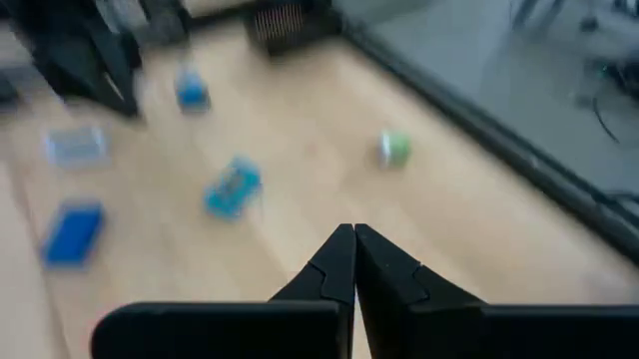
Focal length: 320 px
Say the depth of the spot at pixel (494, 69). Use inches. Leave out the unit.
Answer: 79.2
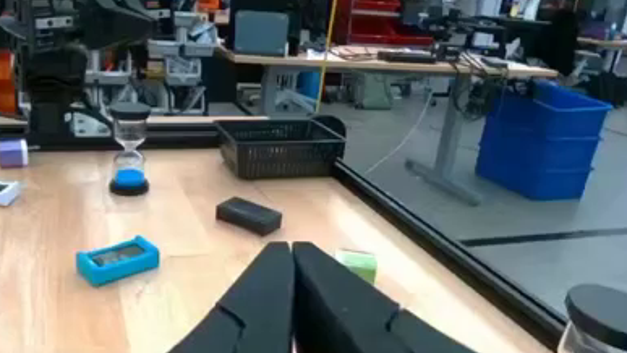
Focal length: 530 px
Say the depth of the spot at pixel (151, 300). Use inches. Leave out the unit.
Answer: 15.6
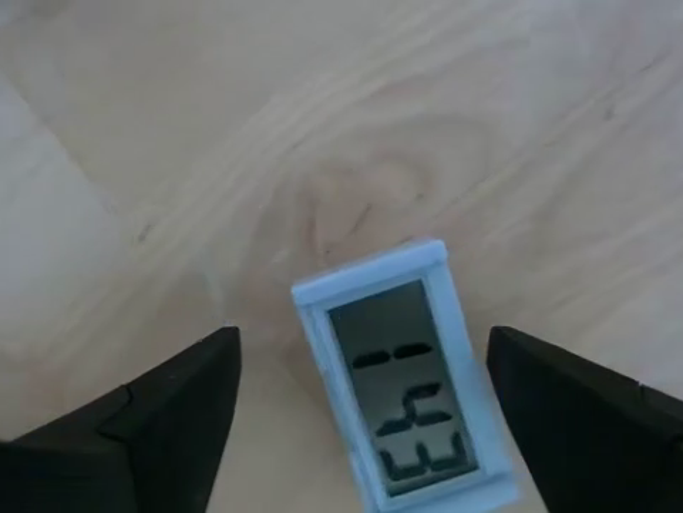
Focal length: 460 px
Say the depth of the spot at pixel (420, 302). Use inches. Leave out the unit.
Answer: 4.2
